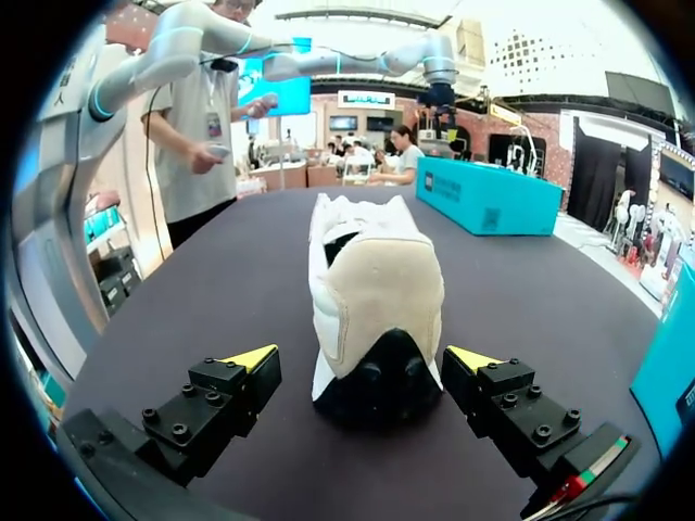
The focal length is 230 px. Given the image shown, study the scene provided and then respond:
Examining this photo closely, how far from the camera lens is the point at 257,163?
3.807 m

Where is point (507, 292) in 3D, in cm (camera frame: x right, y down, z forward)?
(19.2, 3.4, 25.9)

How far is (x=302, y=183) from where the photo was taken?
8.820 ft

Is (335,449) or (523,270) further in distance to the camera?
(523,270)

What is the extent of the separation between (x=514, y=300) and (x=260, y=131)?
5.297 metres

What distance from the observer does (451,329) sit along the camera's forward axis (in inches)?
8.21

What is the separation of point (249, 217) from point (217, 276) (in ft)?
1.015

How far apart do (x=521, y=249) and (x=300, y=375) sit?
45.0cm

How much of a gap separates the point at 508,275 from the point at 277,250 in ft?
1.230

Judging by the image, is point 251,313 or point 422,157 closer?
point 251,313

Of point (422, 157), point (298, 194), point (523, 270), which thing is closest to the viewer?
point (523, 270)

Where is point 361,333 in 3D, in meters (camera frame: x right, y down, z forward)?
(-0.001, 0.031, 0.103)

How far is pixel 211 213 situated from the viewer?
73.1cm

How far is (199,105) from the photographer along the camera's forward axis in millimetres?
484

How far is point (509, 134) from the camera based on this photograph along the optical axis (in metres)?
4.338

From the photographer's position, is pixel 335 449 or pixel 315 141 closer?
pixel 335 449

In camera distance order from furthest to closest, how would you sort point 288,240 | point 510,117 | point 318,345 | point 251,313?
1. point 510,117
2. point 288,240
3. point 251,313
4. point 318,345

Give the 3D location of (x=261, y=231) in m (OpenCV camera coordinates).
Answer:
(-0.216, -0.075, 0.450)

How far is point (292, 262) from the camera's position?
33.1 cm

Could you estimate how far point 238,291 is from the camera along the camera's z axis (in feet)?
0.855

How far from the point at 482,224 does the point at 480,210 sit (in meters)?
0.030

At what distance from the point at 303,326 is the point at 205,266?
235 millimetres

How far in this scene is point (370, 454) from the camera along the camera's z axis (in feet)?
0.356
